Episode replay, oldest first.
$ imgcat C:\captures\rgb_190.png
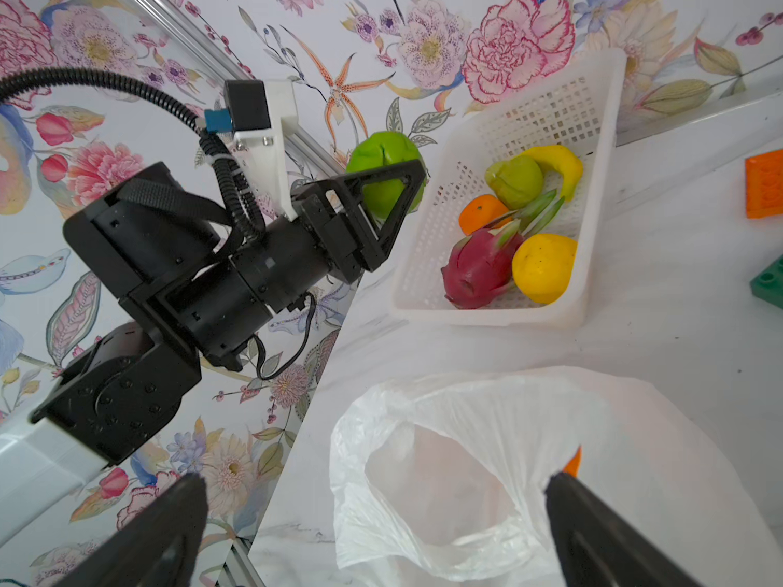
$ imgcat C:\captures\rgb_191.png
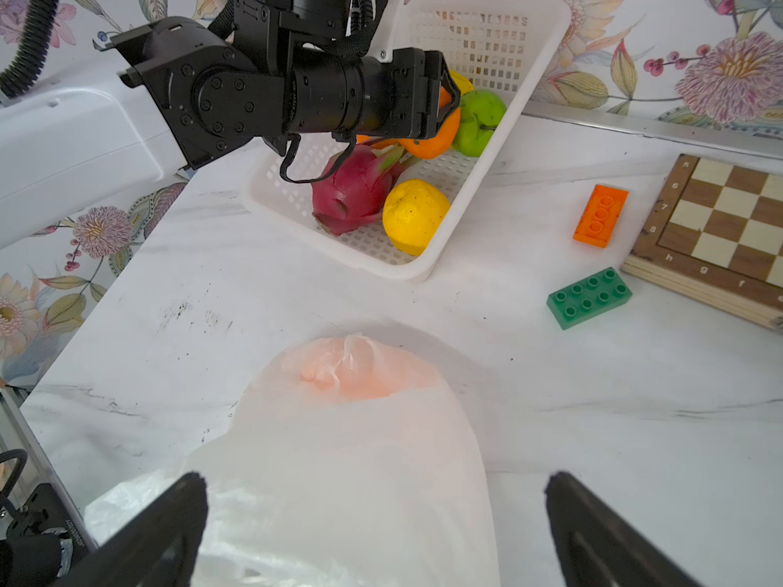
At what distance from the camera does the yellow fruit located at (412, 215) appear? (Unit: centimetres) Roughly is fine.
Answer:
36 centimeters.
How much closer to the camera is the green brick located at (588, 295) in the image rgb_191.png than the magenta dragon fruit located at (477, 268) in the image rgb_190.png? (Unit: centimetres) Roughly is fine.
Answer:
10 centimeters.
